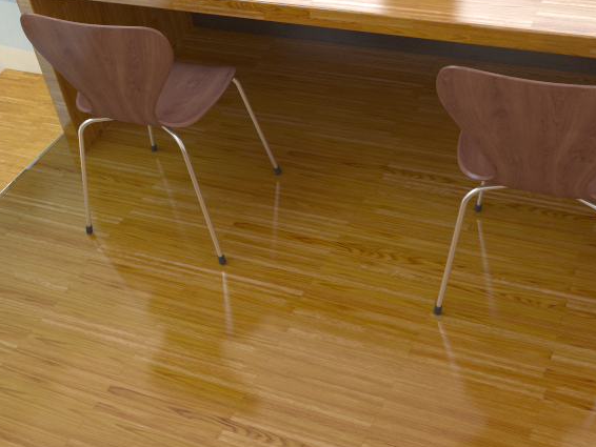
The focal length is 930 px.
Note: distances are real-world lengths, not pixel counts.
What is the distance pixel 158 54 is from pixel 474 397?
3.26 feet

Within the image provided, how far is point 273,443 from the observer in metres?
1.99

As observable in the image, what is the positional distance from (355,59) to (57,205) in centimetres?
105

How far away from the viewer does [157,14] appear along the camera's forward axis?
301 cm

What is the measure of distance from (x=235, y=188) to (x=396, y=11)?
78 cm

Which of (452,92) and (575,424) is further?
(575,424)

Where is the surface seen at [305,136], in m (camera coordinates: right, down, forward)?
(0.02, -0.26, 2.72)

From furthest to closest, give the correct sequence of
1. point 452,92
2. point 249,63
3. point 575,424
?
point 249,63, point 575,424, point 452,92

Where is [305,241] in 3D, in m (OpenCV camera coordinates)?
(0.02, 0.05, 2.41)

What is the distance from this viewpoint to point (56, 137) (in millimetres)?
2841

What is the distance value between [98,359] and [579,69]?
1621 millimetres

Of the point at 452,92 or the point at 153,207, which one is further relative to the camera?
the point at 153,207

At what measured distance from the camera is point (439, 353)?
2.11m

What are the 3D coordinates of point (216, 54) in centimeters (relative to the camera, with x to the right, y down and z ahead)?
(-27, -57, 310)

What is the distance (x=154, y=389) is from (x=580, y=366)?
0.94 meters

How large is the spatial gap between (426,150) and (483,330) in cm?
65

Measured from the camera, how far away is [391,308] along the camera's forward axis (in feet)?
7.27

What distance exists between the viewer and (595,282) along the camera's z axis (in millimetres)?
2200

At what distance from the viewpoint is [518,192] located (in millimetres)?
2445

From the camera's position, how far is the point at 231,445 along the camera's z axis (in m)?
2.00

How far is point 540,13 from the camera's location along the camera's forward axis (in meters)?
1.95

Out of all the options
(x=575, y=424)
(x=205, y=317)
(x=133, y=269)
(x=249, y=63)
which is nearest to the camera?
(x=575, y=424)
